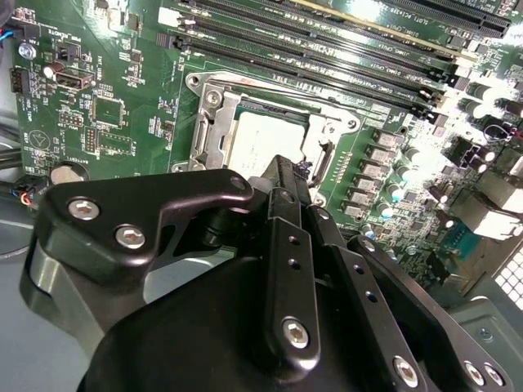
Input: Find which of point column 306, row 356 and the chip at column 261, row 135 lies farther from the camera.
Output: chip at column 261, row 135
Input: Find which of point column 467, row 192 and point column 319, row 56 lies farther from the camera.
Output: point column 467, row 192
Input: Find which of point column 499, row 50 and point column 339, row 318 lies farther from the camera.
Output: point column 499, row 50
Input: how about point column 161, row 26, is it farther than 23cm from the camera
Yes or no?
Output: No
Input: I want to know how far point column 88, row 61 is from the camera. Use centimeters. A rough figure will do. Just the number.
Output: 17
